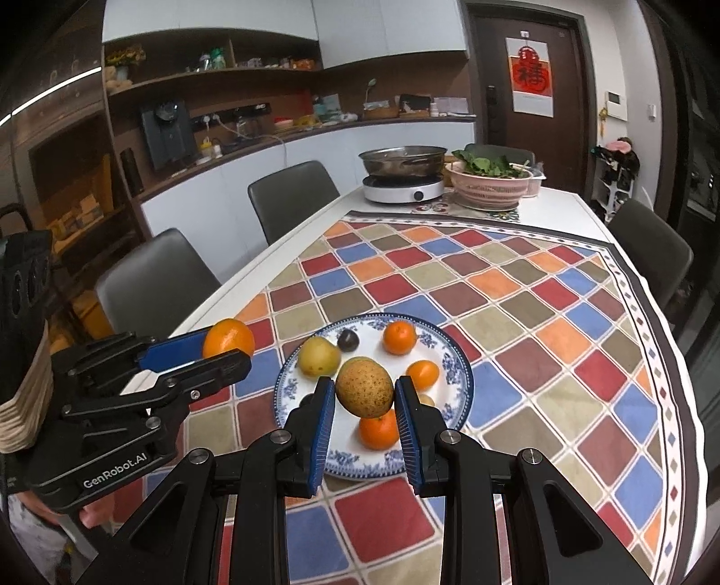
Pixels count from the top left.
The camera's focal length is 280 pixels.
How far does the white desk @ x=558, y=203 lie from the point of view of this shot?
69.6 cm
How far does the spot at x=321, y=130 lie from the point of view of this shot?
145.0 cm
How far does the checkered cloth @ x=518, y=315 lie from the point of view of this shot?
34.7 cm
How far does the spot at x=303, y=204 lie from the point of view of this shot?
90.4 cm
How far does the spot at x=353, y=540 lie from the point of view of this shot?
17.2 cm
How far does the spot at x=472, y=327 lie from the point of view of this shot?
34.5 cm
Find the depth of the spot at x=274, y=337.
38.4 cm
